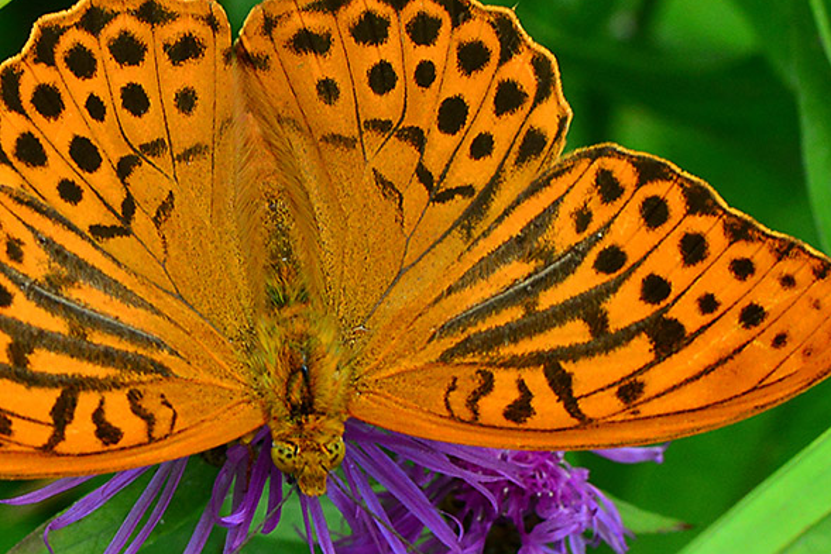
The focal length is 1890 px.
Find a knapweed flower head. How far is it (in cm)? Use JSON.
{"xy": [390, 523], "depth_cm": 11.3}
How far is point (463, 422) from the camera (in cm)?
10.3
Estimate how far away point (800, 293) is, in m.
0.099
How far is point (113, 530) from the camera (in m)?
0.110
